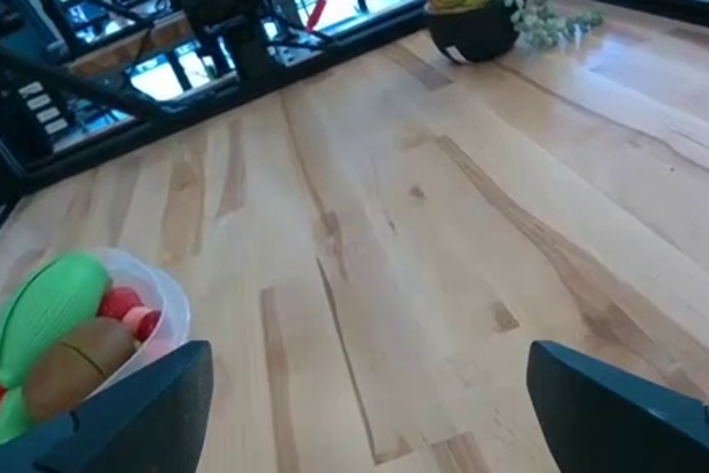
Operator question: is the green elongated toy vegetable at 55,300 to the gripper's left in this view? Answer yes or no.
yes
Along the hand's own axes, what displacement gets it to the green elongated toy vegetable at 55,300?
left by 17.8 cm, then down by 6.8 cm, then forward by 19.1 cm
